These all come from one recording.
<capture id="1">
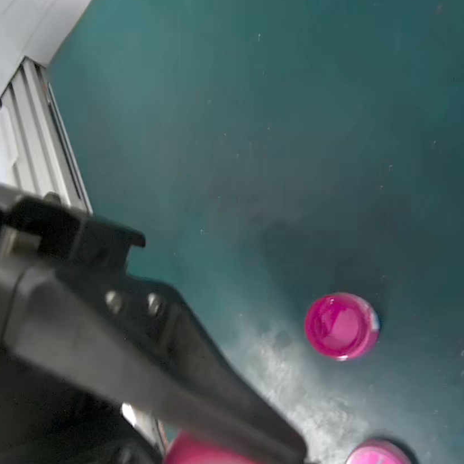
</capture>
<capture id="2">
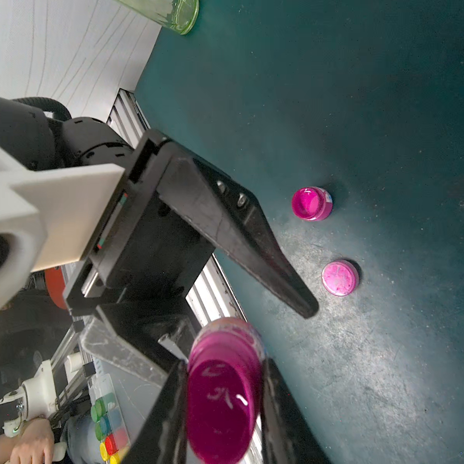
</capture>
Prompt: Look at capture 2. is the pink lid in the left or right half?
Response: right

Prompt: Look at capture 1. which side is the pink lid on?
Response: right

